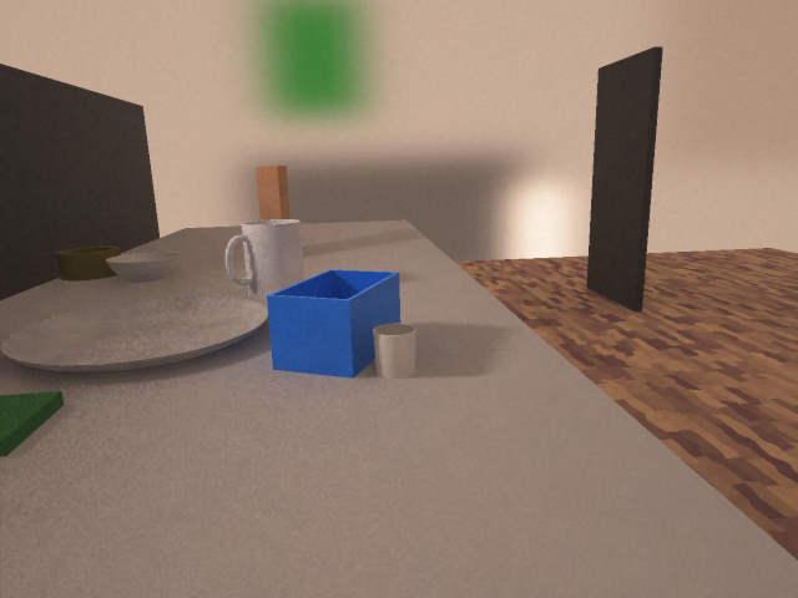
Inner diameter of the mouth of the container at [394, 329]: 0.037 m
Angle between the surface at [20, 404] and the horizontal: 0°
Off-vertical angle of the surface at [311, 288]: 0°
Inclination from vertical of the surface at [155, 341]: 90°
